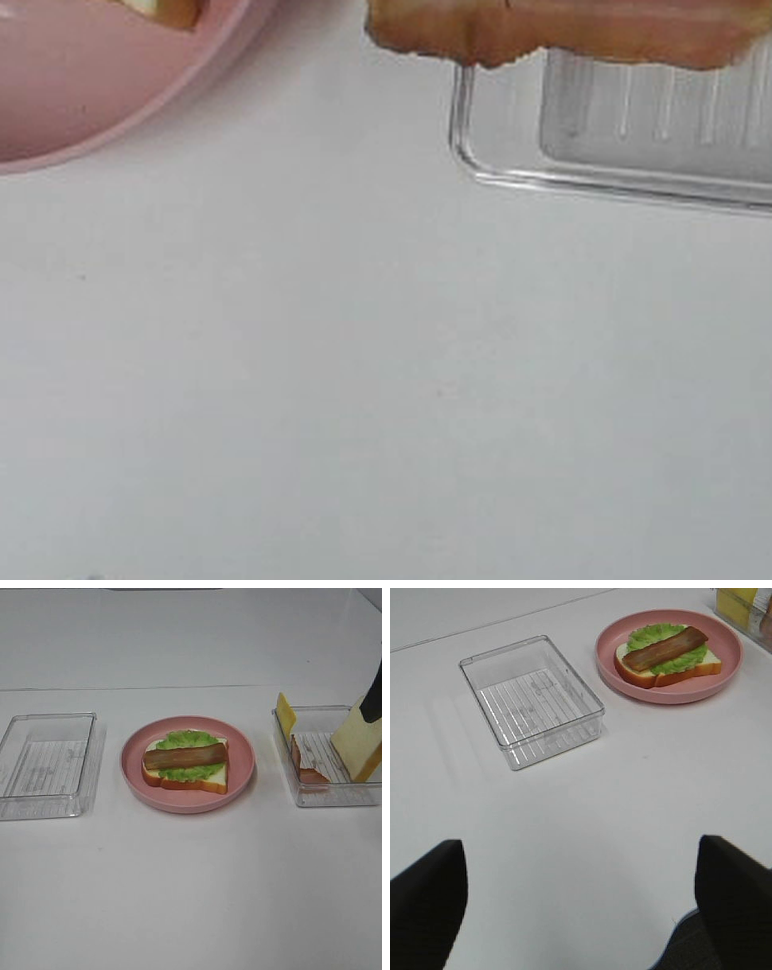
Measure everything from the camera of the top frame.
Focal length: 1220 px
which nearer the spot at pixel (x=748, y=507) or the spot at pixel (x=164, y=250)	the spot at pixel (x=748, y=507)
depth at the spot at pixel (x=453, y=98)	32.5 cm
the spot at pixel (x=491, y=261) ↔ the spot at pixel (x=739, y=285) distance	6.5 cm
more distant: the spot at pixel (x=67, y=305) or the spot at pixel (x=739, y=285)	the spot at pixel (x=67, y=305)
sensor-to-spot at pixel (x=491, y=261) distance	32.2 cm
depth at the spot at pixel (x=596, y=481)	31.4 cm
